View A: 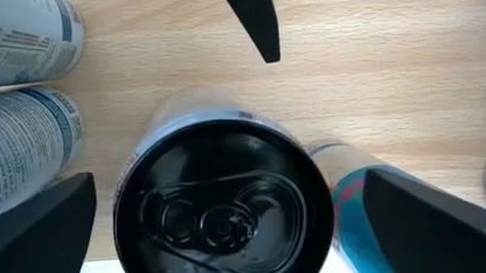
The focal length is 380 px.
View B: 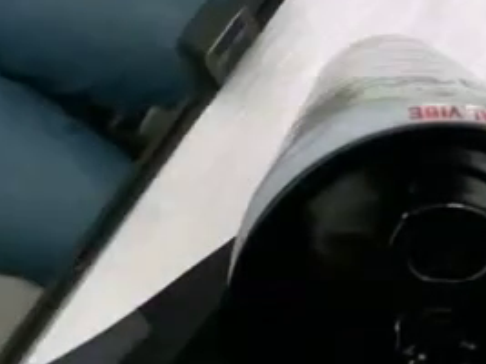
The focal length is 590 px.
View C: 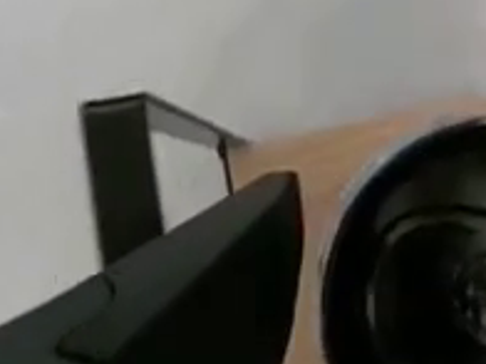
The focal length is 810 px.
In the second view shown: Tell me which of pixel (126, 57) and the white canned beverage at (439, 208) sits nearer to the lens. Going with the white canned beverage at (439, 208).
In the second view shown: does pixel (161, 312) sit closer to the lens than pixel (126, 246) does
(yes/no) yes
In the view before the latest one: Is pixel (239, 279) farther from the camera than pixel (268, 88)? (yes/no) no
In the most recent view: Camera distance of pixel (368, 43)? 0.319 m, roughly.
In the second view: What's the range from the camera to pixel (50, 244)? Somewhere near 0.512 m.
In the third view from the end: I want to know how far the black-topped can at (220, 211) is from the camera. The black-topped can at (220, 211) sits about 0.092 m away.
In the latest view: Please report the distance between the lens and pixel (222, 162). Close to 0.324 m.
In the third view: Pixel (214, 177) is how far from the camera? 0.327 m, roughly.
